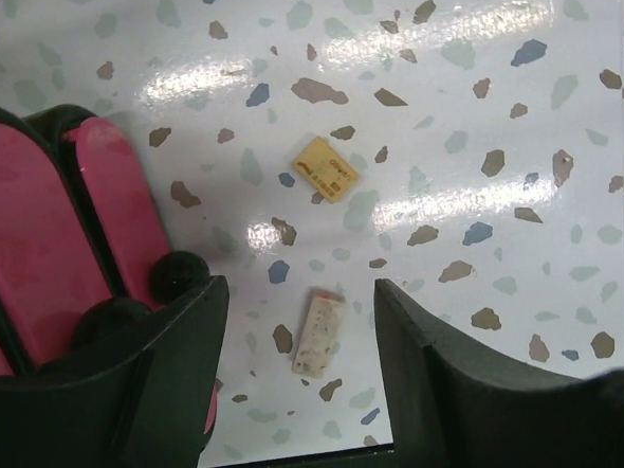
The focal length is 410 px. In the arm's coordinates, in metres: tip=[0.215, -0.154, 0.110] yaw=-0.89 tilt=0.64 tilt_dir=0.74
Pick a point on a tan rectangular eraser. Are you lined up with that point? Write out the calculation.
Tan rectangular eraser: at (319, 163)
Going straight down, the gripper lands at: (313, 225)
Error right in the picture ≈ 0.005 m
Error up in the picture ≈ 0.037 m
Picture right, in the arm's axes = (cos(yaw), sin(yaw)) = (cos(-0.89), sin(-0.89)) = (0.629, -0.777)
Picture up, in the arm's axes = (-sin(yaw), cos(yaw)) = (0.777, 0.629)
Move = error right * picture right + error up * picture up = 0.005 * (0.629, -0.777) + 0.037 * (0.777, 0.629) = (0.032, 0.019) m
Goal = tip + move = (0.215, -0.154) + (0.032, 0.019) = (0.247, -0.135) m
Distance to move = sqrt(0.032^2 + 0.019^2) = 0.037 m
Lined up (within 0.02 m)? 0.037 >= 0.02, so no
